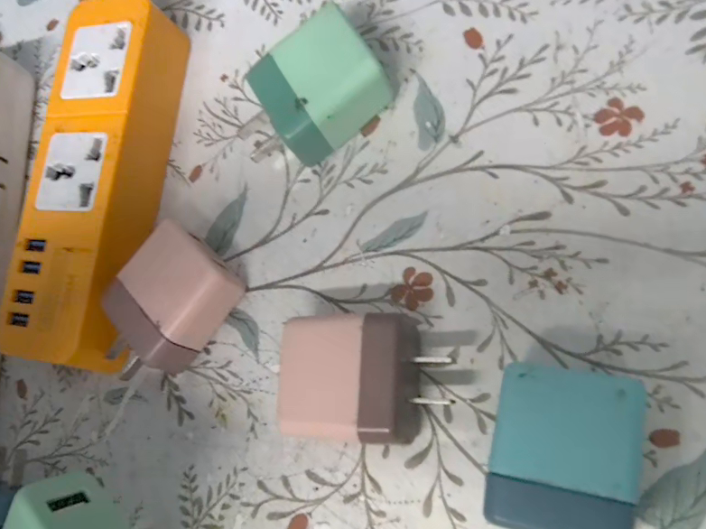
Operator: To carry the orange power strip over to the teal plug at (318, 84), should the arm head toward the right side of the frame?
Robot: yes
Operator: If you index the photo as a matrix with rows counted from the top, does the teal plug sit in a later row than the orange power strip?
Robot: no
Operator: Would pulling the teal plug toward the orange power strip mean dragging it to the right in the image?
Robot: no
